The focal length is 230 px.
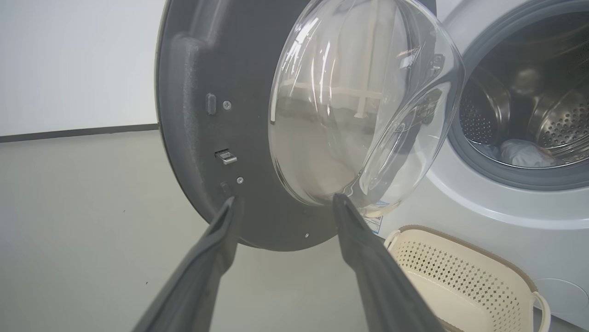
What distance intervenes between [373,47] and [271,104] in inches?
4.58

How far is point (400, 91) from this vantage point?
24.6cm

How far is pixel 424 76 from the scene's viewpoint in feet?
0.825

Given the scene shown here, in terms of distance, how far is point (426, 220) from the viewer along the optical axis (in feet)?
1.817

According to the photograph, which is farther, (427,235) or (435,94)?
(427,235)

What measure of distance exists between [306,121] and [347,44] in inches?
3.15

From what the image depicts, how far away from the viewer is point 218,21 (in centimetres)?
15.6

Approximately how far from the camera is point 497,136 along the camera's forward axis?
25.42 inches

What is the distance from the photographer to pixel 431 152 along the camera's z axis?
0.333 metres

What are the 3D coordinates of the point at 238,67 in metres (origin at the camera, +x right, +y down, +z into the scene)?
(-0.043, -0.073, 0.175)

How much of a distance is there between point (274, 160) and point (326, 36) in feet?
0.417

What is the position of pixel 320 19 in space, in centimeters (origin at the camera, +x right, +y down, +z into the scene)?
(2.3, -12.5, 19.6)

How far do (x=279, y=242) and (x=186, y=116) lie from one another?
0.199m

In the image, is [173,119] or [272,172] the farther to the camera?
[272,172]

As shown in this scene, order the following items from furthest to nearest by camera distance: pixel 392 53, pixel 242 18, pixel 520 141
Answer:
1. pixel 520 141
2. pixel 392 53
3. pixel 242 18

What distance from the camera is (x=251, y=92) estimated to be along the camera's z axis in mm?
190

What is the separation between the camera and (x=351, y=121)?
0.231 m

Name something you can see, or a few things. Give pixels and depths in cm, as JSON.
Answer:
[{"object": "cream basket", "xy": [460, 286], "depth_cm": 52.3}, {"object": "clothes", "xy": [524, 153], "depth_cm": 48.8}]
